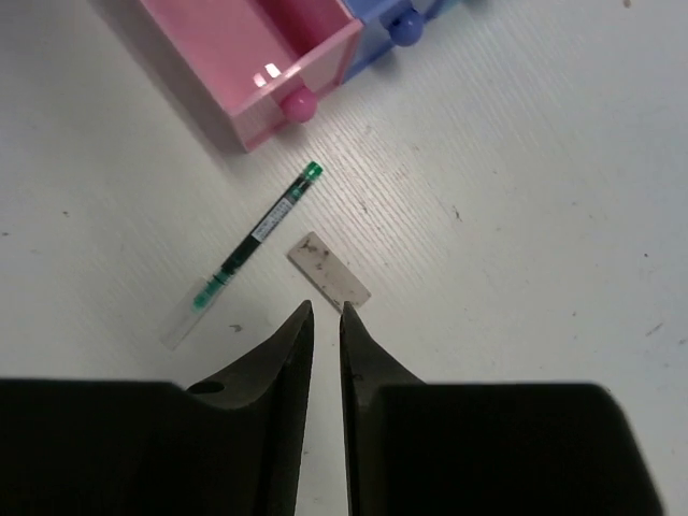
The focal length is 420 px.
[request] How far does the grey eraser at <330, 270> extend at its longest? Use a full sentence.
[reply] Lengthwise, the grey eraser at <330, 270> comes in at around 0.054 m.
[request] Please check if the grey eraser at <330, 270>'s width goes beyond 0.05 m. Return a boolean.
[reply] False
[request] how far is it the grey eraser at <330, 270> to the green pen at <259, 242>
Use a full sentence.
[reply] The estimated distance from the green pen at <259, 242> to the grey eraser at <330, 270> is 0.046 m.
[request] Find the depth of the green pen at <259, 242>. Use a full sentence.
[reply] In camera coordinates, the green pen at <259, 242> has a depth of 0.254 m.
